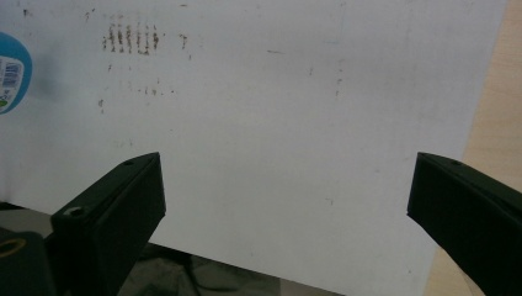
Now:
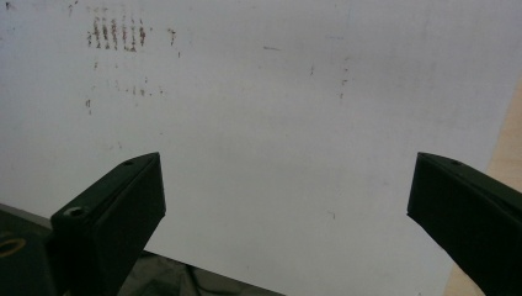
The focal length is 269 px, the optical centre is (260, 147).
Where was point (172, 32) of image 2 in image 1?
[184, 37]
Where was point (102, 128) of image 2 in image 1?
[114, 126]
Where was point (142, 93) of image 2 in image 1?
[154, 92]
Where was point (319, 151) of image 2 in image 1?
[318, 143]
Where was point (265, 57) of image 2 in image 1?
[269, 59]
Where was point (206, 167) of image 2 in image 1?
[213, 160]
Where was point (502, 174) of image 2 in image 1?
[476, 160]
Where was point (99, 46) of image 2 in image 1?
[113, 50]
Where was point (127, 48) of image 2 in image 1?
[140, 52]
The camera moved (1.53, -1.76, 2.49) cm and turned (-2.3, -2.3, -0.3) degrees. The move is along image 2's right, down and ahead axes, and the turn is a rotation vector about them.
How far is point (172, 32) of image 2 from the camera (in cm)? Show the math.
In image 1: (184, 37)
Lens distortion: small
With the camera's turn undone = (184, 37) rotated by (2.3, 2.3, 0.3) degrees = (195, 25)
Disparity in x = 195 − 172 = 23 px
Pixels from centre = 195 − 260 = -65 px
Depth = (focal length × move right − pixels from centre × move ahead) ÷ disparity = (269 × 1.53 − (-65) × 2.49) ÷ 23 = (411.57 − (-161.85)) ÷ 23 = 573.42 ÷ 23 = 24.9 cm
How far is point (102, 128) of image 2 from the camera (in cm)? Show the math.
In image 1: (114, 126)
Lens distortion: small
With the camera's turn undone = (114, 126) rotated by (2.3, 2.3, 0.3) degrees = (127, 115)
Disparity in x = 127 − 102 = 25 px
Pixels from centre = 127 − 260 = -133 px
Depth = (focal length × move right − pixels from centre × move ahead) ÷ disparity = (269 × 1.53 − (-133) × 2.49) ÷ 25 = (411.57 − (-331.17)) ÷ 25 = 742.74 ÷ 25 = 29.7 cm
